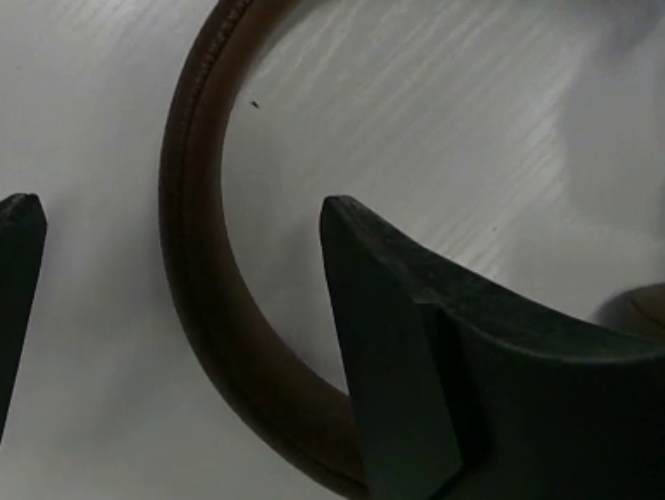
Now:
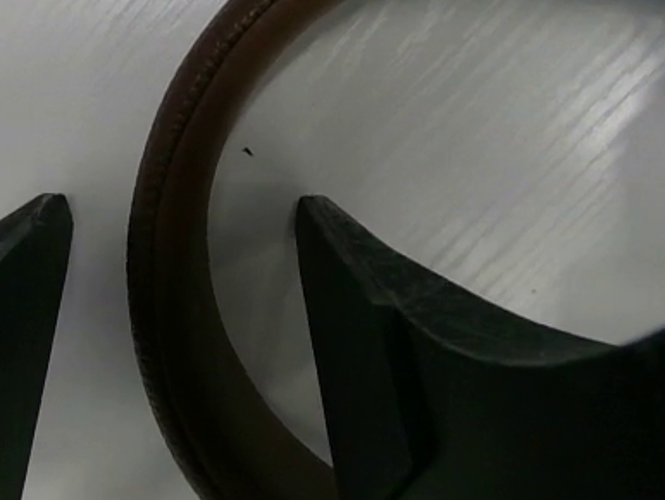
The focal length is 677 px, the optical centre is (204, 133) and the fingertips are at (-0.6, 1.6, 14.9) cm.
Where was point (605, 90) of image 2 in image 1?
[550, 59]
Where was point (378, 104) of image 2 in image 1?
[364, 67]
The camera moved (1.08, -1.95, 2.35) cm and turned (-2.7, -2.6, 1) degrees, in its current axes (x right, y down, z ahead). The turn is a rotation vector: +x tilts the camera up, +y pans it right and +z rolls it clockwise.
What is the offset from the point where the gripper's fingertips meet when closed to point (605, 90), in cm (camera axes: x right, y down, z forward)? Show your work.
Match in image 1: (550, 59)
Lens distortion: small
With the camera's turn undone = (550, 59) rotated by (2.7, 2.6, -1) degrees = (590, 18)
Disparity in y = 18 - 90 = -72 px
Pixels from centre = 18 - 133 = -115 px
Depth = (focal length * move down - pixels from centre * move ahead) / disparity = (677 * (-1.95) - (-115) * 2.35) / (-72) = (-1320.15 - (-270.25)) / (-72) = -1049.9 / (-72) = 14.6 cm
Right of the camera ~ 8.8 cm
Down from the camera ~ -0.9 cm
From the fingertips = (right, down, depth) - fingertips = (8.8, -0.9, 14.6) - (-0.6, 1.6, 14.9) = (9.4, -2.5, -0.3) cm
Is that point where the fingertips would close? no
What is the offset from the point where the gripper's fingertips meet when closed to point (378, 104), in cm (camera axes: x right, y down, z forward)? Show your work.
Match in image 1: (364, 67)
Lens distortion: small
With the camera's turn undone = (364, 67) rotated by (2.7, 2.6, -1) degrees = (396, 31)
Disparity in y = 31 - 104 = -73 px
Pixels from centre = 31 - 133 = -102 px
Depth = (focal length * move down - pixels from centre * move ahead) / disparity = (677 * (-1.95) - (-102) * 2.35) / (-73) = (-1320.15 - (-239.7)) / (-73) = -1080.45 / (-73) = 14.8 cm
Right of the camera = (x - centre x) * depth / focal length = (378 - 204) * 14.8 / 677 = 3.8 cm
Down from the camera = (y - centre y) * depth / focal length = (104 - 133) * 14.8 / 677 = -0.6 cm
From the fingertips = (right, down, depth) - fingertips = (3.8, -0.6, 14.8) - (-0.6, 1.6, 14.9) = (4.4, -2.2, -0.1) cm
Is that point where the fingertips would close? no
